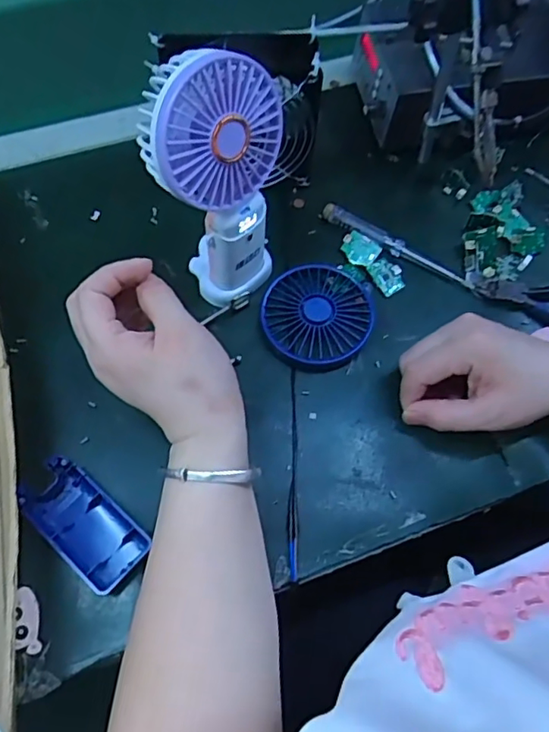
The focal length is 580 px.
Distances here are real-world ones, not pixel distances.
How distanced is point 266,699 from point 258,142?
33.0 centimetres

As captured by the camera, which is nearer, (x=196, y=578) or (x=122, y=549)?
(x=196, y=578)

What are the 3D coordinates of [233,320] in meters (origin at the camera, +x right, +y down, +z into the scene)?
(-0.032, -0.036, 0.462)

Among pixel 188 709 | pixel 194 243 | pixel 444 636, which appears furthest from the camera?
pixel 194 243

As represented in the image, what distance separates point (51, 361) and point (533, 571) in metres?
0.36

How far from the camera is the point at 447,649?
0.812ft

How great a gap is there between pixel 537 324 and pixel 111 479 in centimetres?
35.0

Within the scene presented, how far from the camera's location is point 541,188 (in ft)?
1.72

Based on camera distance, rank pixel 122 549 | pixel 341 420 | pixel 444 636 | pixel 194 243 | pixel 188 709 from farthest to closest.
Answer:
pixel 194 243
pixel 341 420
pixel 122 549
pixel 188 709
pixel 444 636

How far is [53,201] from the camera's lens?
495mm

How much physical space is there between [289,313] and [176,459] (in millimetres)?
163

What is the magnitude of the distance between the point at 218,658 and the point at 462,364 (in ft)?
0.77

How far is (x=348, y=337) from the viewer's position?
1.483 feet

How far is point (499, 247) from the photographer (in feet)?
1.62

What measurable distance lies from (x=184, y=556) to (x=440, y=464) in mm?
198

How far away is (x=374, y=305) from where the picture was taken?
1.533 ft

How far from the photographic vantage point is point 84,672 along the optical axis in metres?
0.36

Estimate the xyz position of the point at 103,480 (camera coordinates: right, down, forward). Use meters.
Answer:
(-0.118, 0.079, 0.401)

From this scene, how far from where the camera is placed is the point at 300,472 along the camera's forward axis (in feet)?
1.37

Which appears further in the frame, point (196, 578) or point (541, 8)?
point (541, 8)

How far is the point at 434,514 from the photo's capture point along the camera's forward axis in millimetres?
408

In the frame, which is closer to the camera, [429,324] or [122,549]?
[122,549]

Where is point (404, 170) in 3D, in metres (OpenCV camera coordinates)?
(0.120, -0.180, 0.536)
